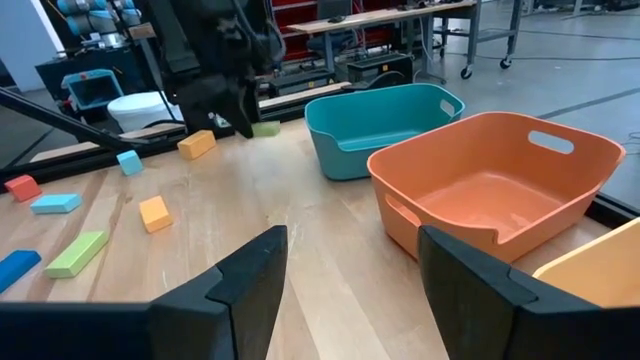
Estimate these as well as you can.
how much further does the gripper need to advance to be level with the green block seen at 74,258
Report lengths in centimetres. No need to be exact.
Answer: approx. 20 centimetres
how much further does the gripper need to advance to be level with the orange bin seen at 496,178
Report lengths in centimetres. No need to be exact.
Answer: approx. 28 centimetres
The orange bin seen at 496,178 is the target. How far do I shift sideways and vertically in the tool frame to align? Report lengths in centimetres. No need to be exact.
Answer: right: 20 centimetres, down: 8 centimetres
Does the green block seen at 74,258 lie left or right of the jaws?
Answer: left
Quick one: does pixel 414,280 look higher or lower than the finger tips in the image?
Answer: lower
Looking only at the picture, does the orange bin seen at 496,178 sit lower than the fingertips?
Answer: no
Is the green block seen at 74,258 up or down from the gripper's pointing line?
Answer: down
